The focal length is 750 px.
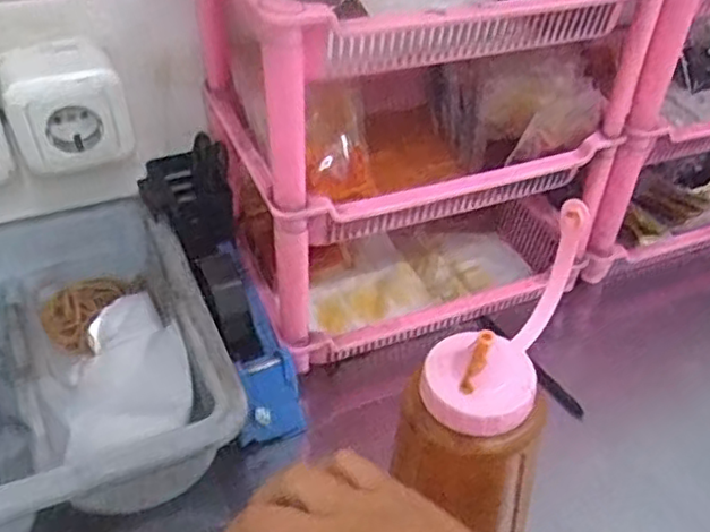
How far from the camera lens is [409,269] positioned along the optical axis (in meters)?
0.729

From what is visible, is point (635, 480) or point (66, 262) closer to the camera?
point (635, 480)

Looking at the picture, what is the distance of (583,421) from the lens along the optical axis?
0.610 metres

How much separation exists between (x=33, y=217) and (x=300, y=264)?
0.251 meters

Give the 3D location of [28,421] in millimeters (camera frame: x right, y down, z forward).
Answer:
(-218, 106, 523)

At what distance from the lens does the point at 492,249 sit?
75.6 centimetres

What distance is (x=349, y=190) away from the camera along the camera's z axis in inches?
23.82

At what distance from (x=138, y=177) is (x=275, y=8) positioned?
28.2 centimetres

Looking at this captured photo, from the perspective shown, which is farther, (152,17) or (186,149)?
(186,149)

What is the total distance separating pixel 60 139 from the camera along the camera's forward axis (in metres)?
0.587

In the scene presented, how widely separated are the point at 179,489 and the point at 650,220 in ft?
1.620

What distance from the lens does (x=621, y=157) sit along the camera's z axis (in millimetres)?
618

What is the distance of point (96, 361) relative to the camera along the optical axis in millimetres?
626

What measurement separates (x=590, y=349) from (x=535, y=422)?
39.7 cm

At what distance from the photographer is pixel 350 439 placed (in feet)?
2.163

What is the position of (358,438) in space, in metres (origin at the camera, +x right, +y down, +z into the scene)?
(0.004, 0.153, 0.660)

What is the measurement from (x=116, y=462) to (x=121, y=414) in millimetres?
93

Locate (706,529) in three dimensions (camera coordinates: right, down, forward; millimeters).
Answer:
(277, 208, 564)

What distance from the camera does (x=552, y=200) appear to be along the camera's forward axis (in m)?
0.717

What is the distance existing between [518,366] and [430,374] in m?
0.046
